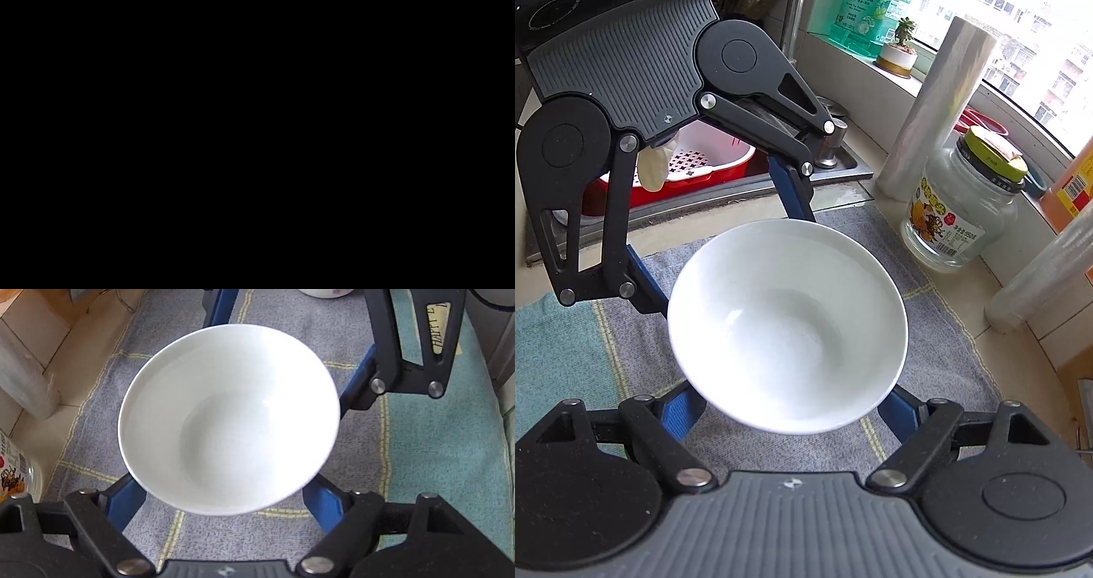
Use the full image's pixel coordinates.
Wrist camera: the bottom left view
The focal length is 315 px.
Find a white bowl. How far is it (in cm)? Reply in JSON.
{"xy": [229, 418], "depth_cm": 18.2}
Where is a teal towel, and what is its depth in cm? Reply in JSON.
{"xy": [439, 419], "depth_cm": 22.4}
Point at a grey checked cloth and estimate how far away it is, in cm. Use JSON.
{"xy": [97, 425], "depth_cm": 30.6}
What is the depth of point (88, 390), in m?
0.351
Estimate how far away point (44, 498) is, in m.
0.273
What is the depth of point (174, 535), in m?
0.227
